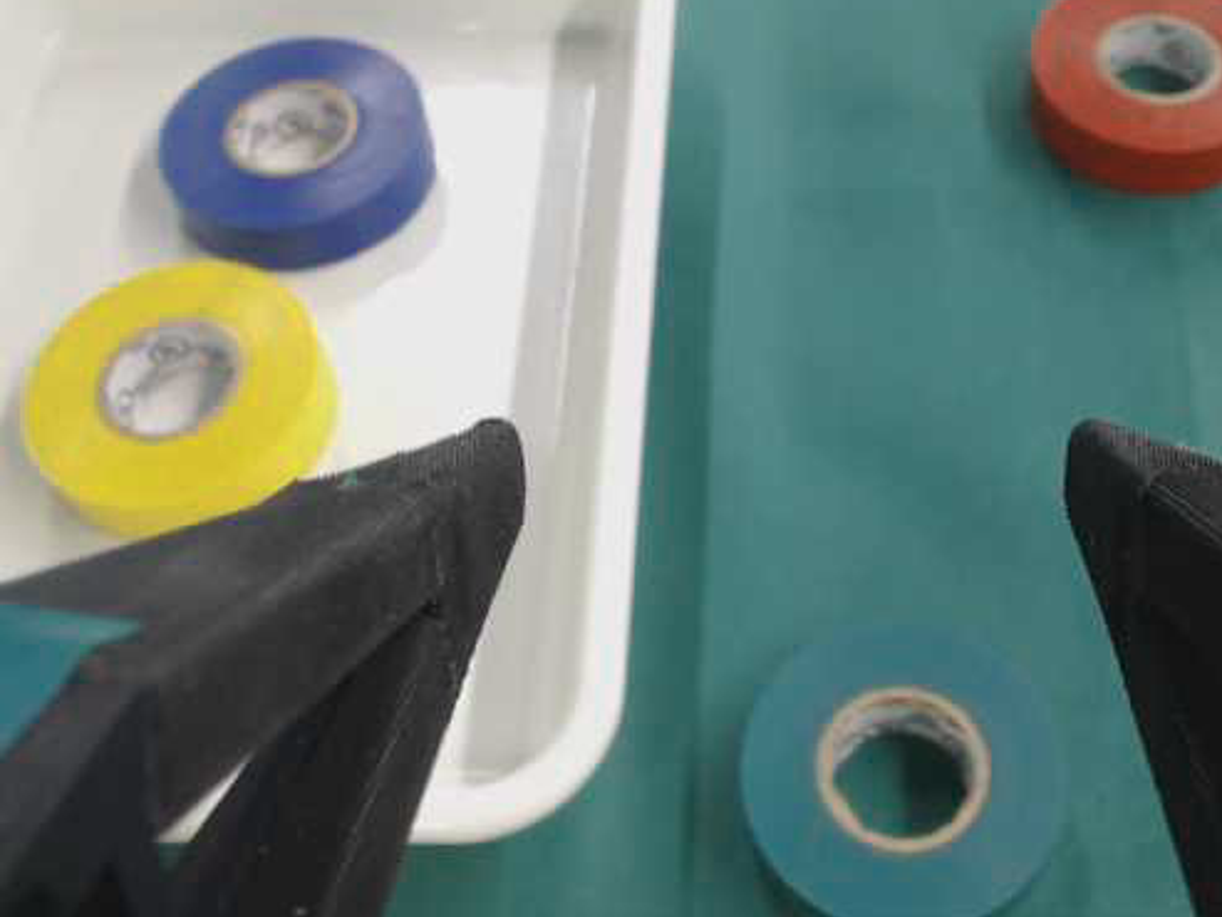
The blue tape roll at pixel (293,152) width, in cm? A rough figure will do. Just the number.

7

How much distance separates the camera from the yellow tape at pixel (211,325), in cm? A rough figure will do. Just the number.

41

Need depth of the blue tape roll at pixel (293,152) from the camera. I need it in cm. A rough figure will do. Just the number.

46

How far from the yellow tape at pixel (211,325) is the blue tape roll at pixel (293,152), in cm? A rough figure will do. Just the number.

7

